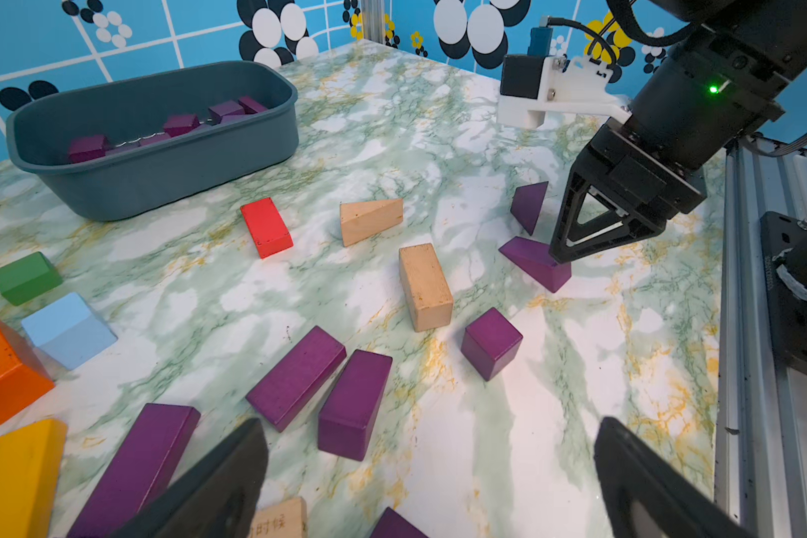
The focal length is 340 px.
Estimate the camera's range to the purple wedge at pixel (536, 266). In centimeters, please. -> Estimated at 29.6cm.
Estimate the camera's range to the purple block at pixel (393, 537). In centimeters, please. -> Estimated at 17.4cm.
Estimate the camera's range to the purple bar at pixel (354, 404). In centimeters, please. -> Estimated at 20.5cm.
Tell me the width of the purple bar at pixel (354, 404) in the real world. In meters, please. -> About 0.032m across.
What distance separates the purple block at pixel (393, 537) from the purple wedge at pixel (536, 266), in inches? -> It's about 8.2in.
